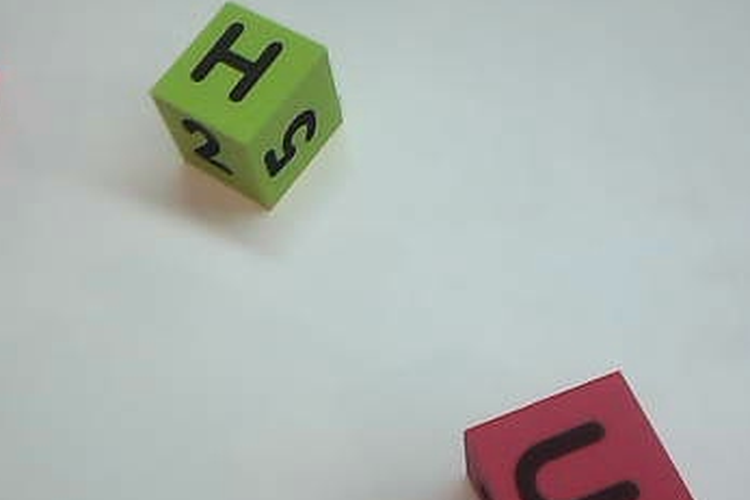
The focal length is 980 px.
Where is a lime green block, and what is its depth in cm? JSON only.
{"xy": [247, 100], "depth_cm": 37.0}
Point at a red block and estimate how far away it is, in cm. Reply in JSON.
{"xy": [582, 492], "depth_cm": 28.3}
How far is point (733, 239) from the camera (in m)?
0.355
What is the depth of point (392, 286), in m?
0.378
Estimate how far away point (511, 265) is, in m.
0.371
